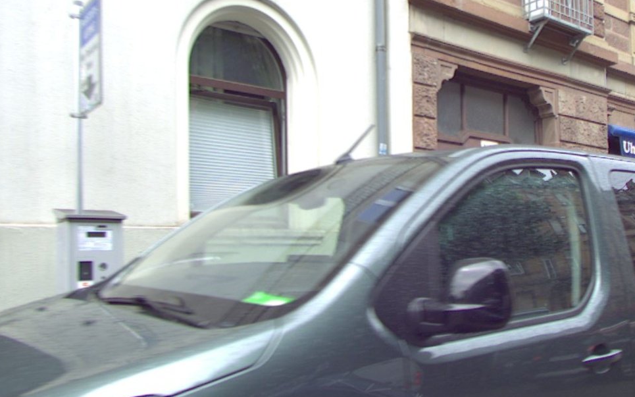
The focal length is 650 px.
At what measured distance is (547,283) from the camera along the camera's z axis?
9.15 feet

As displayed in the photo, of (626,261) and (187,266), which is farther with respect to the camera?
(187,266)

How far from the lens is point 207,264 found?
122 inches

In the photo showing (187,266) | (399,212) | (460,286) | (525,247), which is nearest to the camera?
(399,212)

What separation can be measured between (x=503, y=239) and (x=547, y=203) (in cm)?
35

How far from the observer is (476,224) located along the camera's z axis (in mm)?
2076

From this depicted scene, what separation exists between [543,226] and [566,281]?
0.88 ft

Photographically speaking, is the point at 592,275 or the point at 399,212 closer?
the point at 399,212

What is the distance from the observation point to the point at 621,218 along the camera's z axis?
2526 mm

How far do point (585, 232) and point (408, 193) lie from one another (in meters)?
0.92

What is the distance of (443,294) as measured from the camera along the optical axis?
310cm

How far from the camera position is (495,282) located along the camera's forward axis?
8.94 feet

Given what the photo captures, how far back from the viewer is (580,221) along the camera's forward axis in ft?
8.32

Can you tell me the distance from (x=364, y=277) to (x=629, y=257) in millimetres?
1592

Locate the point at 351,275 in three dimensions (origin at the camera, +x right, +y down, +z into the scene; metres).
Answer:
(0.20, 0.43, 3.75)

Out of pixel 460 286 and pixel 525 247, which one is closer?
pixel 525 247

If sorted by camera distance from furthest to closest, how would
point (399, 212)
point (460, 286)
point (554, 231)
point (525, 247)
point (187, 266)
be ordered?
point (187, 266), point (460, 286), point (525, 247), point (554, 231), point (399, 212)

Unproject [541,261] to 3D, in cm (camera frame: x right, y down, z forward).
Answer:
(85, 23, 242)

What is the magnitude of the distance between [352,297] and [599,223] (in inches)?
62.6

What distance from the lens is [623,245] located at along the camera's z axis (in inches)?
96.7

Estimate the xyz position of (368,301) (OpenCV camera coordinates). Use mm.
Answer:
(285, 542, 3529)

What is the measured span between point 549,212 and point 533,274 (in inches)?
11.1

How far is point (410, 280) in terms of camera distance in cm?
340
